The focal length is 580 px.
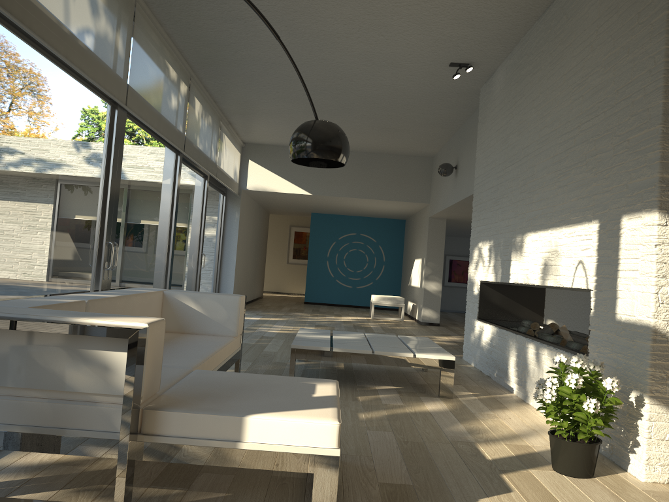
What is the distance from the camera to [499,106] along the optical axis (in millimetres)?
5718

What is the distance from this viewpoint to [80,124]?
4116mm

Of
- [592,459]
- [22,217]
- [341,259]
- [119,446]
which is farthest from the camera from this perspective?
[341,259]

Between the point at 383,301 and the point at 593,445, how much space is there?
827cm

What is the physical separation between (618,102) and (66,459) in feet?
10.9

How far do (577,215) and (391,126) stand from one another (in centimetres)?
519

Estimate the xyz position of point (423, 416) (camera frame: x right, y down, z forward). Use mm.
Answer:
(567, 1096, 3682)

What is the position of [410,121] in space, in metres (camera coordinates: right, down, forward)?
(1.08, -1.73, 8.23)

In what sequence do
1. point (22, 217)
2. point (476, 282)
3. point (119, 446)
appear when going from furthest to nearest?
point (476, 282) > point (22, 217) > point (119, 446)

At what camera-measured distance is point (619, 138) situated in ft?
10.5

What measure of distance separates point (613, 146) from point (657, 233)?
70 cm

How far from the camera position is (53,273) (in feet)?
12.8

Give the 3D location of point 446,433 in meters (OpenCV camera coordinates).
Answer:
(0.64, 1.09, 3.32)

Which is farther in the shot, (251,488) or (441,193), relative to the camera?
(441,193)

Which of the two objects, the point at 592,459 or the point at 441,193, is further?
the point at 441,193

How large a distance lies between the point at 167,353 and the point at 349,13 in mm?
3269

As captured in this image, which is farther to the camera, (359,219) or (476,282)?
(359,219)

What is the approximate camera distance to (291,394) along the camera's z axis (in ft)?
7.67

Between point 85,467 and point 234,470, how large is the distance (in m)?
0.61

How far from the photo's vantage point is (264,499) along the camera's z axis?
7.19 ft

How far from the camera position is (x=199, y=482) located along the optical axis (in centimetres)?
231

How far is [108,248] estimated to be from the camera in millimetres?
4703

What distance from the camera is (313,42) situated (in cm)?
560
